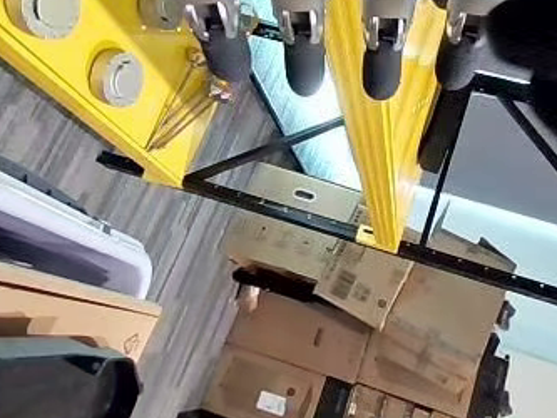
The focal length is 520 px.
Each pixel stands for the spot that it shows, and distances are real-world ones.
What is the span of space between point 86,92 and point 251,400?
151.3 centimetres

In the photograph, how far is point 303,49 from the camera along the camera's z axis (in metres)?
0.179

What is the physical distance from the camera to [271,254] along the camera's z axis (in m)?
1.777

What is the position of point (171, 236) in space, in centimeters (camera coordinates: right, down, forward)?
(-30.4, 8.1, 158.7)

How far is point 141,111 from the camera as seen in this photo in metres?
0.952

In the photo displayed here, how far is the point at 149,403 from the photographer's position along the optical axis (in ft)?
5.865

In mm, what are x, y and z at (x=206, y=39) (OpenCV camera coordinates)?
(-20, -49, 156)

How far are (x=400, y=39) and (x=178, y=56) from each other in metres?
0.893

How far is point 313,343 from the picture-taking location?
6.653 ft

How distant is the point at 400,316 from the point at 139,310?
1197 millimetres

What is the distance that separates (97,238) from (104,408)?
15.9 centimetres

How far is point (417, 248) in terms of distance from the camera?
1.009 meters

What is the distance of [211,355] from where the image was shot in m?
2.092

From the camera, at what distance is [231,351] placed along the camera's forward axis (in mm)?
2100

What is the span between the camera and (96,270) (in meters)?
0.584

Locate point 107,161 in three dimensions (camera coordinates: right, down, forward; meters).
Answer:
(-0.363, -0.103, 1.205)
